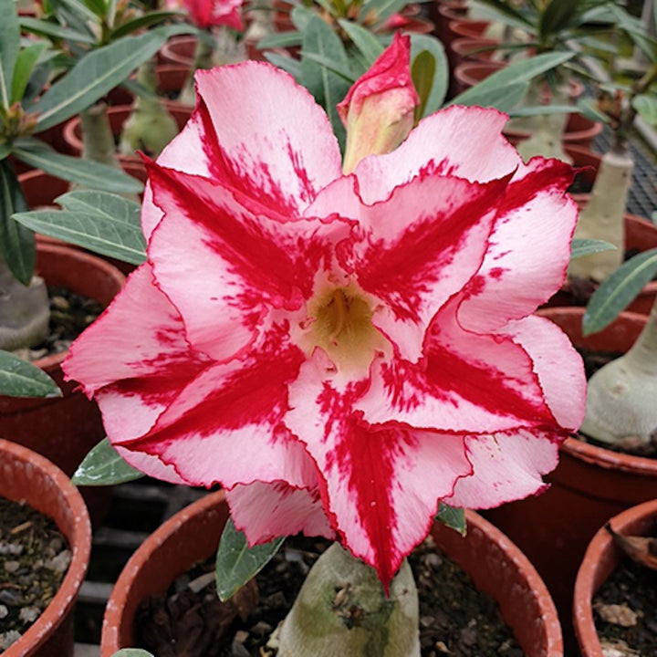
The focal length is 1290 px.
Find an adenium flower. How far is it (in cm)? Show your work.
Pixel: (341, 320)
Opposite edges: (130, 284), (578, 364)
Apparent size = √((578 − 130)² + (364 − 284)²) = 455 px
Actual size ≈ 7.8 cm
Depth = focal length × actual size / apparent size = 1290 × 7.8 / 455 = 22.1 cm
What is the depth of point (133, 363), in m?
0.23
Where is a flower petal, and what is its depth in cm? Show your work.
Pixel: (372, 471)
Opposite edges: (299, 376), (423, 537)
Apparent size = √((423 − 299)² + (537 − 376)²) = 203 px
Actual size ≈ 3.5 cm
Depth = focal length × actual size / apparent size = 1290 × 3.5 / 203 = 22.2 cm
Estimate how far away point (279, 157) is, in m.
0.23
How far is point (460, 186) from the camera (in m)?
0.21
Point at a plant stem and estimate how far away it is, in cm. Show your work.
Pixel: (350, 612)
Opposite edges: (285, 620), (416, 609)
Apparent size = √((416 − 285)² + (620 − 609)²) = 131 px
Actual size ≈ 3.1 cm
Depth = focal length × actual size / apparent size = 1290 × 3.1 / 131 = 30.5 cm
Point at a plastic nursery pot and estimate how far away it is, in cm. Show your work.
Pixel: (469, 553)
Opposite edges: (126, 568), (546, 589)
Apparent size = √((546 − 126)² + (589 − 568)²) = 421 px
Actual size ≈ 11.4 cm
Depth = focal length × actual size / apparent size = 1290 × 11.4 / 421 = 34.9 cm
